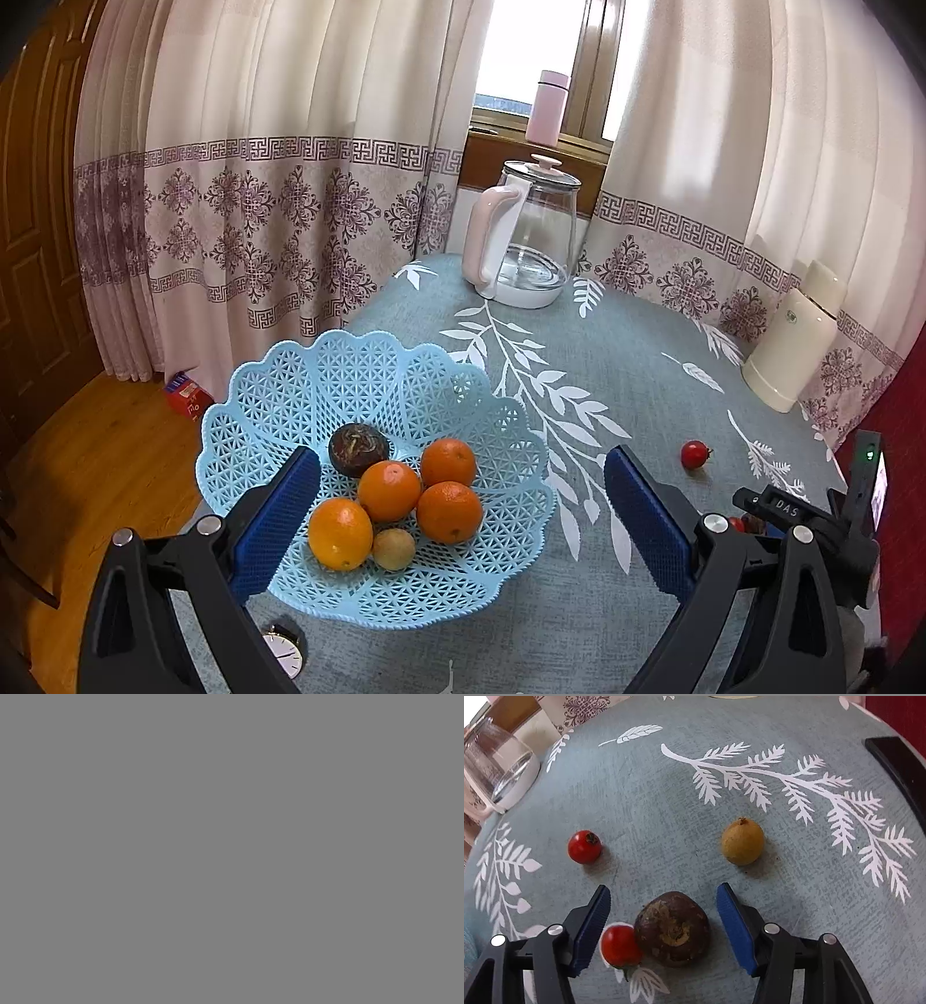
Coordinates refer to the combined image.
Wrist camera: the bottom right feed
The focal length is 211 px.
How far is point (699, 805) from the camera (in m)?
0.165
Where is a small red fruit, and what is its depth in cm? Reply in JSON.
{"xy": [619, 945], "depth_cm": 10.6}
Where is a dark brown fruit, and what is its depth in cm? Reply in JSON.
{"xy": [673, 928], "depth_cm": 10.1}
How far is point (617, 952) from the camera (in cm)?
10.4
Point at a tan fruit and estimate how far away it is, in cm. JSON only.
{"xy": [742, 841], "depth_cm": 11.5}
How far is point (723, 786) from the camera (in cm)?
16.5
